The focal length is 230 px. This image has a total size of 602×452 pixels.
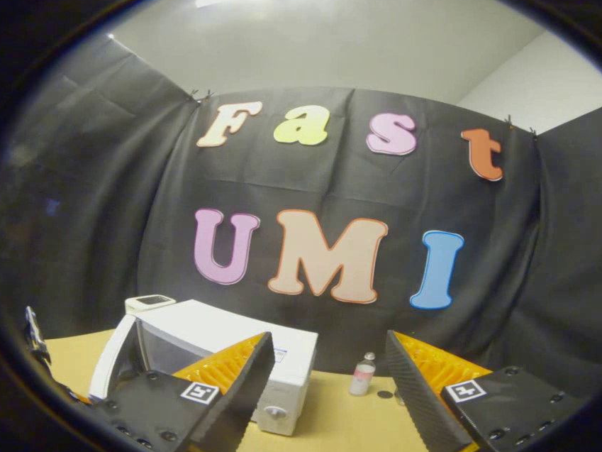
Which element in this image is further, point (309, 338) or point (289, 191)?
point (289, 191)

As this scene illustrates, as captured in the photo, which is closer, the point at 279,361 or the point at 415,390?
the point at 415,390

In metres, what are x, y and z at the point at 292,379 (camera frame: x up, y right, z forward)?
(-0.292, -0.026, 0.299)

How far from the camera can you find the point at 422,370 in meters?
0.080

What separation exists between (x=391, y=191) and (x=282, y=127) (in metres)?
0.527

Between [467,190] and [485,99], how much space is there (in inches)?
55.41

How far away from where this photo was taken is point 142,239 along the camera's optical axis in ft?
2.626

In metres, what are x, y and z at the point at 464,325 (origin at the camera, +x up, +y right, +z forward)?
(-0.403, 0.576, 0.576)

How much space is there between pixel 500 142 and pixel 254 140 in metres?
1.058

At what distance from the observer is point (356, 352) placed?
650mm

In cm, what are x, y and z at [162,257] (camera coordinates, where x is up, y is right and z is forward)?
(-13.5, -58.7, 80.7)

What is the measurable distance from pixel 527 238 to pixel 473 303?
1.226ft

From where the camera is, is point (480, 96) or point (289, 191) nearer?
point (289, 191)

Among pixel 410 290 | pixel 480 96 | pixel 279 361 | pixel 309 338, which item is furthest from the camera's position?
pixel 480 96

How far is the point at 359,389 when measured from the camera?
50.2 centimetres

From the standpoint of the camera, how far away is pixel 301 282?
727mm

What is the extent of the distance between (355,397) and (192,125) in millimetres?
1416

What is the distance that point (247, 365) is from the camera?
0.097 m

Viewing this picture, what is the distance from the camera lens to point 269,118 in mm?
869

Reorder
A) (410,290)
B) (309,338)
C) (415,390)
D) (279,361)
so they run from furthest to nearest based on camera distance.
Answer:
(410,290), (309,338), (279,361), (415,390)

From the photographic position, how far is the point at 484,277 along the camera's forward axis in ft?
1.902

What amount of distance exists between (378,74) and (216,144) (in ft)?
5.453

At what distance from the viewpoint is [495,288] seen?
1.855 feet
